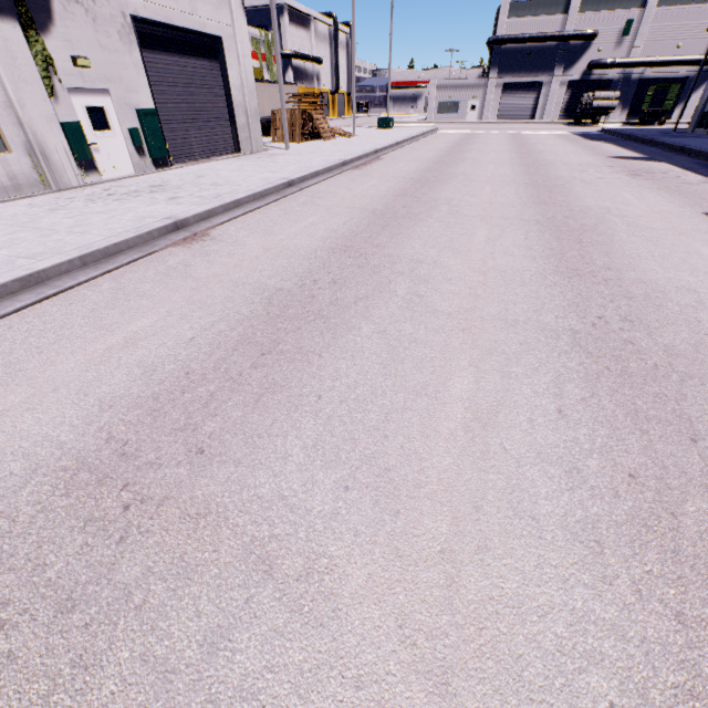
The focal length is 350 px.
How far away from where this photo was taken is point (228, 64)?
16375 mm

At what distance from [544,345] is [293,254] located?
14.0ft

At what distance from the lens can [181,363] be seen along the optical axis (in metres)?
3.60

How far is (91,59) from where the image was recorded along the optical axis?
11.0 m

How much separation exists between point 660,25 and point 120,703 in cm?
6705

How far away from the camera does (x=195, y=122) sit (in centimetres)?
1553

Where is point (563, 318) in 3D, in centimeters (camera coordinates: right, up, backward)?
(254, 44, -429)

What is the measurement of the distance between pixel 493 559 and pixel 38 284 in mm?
6494

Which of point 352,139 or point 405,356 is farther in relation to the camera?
point 352,139

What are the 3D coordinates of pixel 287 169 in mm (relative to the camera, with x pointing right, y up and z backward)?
(-2443, 6723, -12922)

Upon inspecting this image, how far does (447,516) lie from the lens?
2.23 meters

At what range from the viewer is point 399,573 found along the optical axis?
196cm

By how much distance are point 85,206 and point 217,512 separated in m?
9.31

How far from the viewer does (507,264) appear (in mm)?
5734

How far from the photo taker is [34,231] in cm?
662

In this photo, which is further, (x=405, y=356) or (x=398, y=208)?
(x=398, y=208)

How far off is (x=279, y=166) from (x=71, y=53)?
6537 millimetres

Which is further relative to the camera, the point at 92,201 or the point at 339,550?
the point at 92,201

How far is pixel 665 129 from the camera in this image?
2997 cm

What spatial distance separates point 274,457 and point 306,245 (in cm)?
494

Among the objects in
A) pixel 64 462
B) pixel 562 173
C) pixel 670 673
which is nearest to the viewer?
pixel 670 673

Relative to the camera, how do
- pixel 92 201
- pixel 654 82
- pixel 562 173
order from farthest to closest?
pixel 654 82
pixel 562 173
pixel 92 201

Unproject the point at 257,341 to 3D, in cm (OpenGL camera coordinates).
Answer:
(-107, 14, -393)
